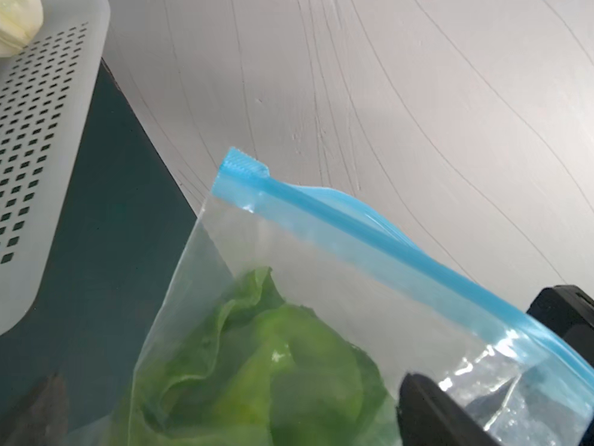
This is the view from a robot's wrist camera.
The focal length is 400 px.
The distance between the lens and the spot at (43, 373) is 30.1 cm.
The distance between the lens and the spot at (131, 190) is 47.0 cm.
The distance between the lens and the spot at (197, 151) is 61.1 cm.
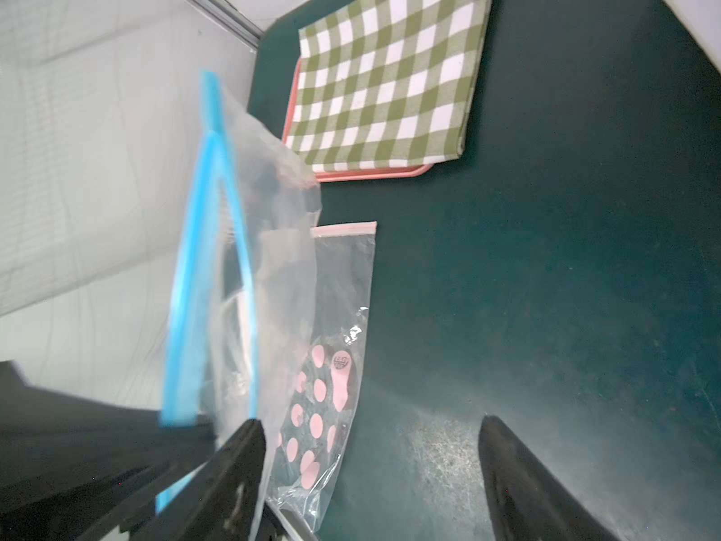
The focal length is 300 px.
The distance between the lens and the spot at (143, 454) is 11.6 cm.
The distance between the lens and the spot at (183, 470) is 12.6 cm.
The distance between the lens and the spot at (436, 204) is 32.0 cm.
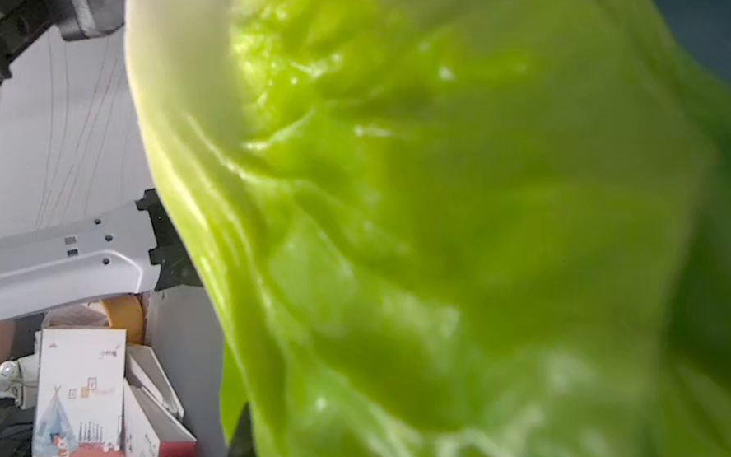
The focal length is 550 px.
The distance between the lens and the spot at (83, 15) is 15.6 cm.
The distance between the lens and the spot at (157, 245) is 45.3 cm.
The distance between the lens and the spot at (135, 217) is 45.1 cm.
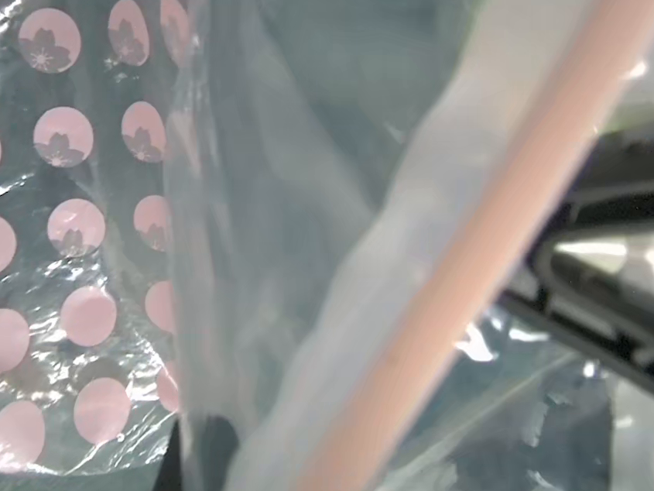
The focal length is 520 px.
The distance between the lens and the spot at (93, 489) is 27.3 cm.
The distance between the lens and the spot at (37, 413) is 23.4 cm.
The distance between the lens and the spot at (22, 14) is 19.9 cm.
